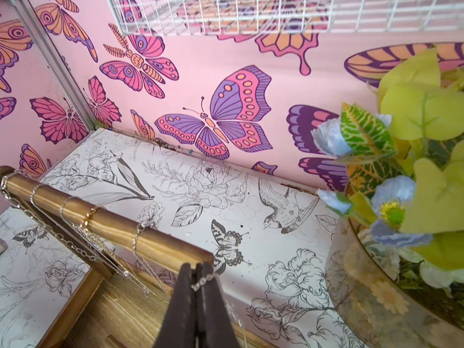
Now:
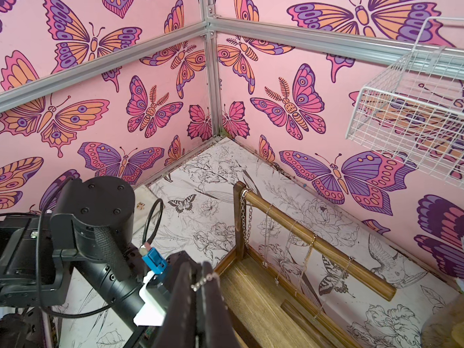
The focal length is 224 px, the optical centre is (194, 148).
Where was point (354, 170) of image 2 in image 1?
[222, 110]
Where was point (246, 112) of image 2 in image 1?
[105, 88]
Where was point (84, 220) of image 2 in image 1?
moved
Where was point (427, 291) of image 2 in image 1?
[322, 219]
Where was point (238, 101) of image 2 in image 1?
[92, 77]
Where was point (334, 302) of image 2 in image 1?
[230, 282]
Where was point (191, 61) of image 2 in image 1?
[1, 37]
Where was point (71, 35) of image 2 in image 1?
out of view
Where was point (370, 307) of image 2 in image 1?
[269, 268]
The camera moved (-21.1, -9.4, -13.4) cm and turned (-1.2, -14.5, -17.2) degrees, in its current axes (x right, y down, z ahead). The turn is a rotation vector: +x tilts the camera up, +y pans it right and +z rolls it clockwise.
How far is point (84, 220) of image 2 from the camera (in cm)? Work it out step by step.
In image 1: it moved, so can't triangulate
Depth ≈ 19.0 cm
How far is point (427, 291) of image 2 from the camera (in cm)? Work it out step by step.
In image 1: (322, 219)
Lens distortion: small, but non-square pixels can throw off triangulation
Depth ≈ 45.5 cm
